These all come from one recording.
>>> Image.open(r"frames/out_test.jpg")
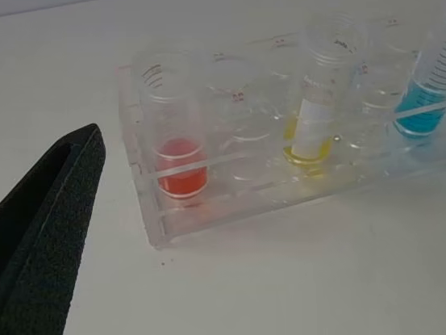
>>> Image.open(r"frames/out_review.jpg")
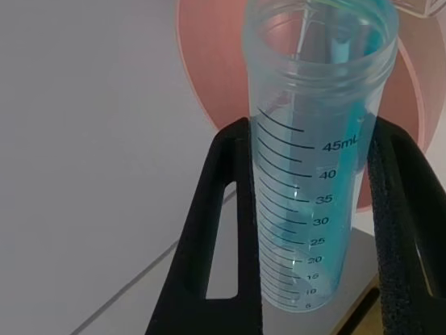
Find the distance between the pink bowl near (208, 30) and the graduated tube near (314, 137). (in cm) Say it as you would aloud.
twenty centimetres
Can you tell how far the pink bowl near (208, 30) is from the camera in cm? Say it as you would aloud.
twenty-nine centimetres
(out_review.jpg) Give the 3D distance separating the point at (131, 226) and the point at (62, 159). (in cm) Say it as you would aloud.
eight centimetres
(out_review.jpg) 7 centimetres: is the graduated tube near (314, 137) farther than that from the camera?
yes
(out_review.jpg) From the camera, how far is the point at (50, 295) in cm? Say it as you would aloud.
thirty-six centimetres
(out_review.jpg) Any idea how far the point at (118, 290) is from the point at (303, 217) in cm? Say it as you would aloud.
thirty centimetres
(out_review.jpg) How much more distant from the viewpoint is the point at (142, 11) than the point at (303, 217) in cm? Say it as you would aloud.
twenty-one centimetres
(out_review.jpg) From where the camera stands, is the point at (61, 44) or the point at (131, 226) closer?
the point at (61, 44)
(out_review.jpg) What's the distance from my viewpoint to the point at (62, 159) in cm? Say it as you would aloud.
thirty-four centimetres
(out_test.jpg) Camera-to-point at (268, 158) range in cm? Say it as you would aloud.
thirty-four centimetres
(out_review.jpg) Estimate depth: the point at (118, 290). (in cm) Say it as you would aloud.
forty-one centimetres
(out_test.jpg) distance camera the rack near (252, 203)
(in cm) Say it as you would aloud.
thirty-two centimetres
